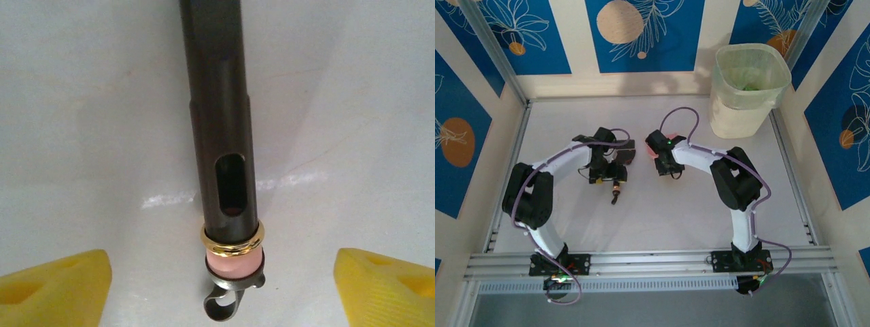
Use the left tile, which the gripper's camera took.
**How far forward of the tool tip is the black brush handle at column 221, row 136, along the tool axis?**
0.020 m

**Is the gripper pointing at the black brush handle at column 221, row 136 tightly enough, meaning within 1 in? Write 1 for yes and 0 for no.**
0

